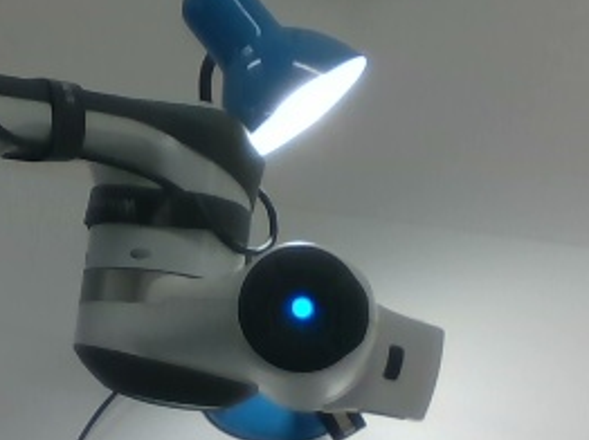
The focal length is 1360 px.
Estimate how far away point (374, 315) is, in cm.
74.8
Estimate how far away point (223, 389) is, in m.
0.775
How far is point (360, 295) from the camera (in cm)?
73.7
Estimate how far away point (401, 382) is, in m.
0.861
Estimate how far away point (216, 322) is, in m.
0.740
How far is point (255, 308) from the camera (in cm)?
72.7
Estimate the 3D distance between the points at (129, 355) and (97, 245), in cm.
6.9
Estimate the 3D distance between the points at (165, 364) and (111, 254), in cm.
7.1
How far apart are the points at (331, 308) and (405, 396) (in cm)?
15.7
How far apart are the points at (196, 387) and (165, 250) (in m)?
0.080
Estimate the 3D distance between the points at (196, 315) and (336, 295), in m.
0.077
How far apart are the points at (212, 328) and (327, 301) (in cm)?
6.4
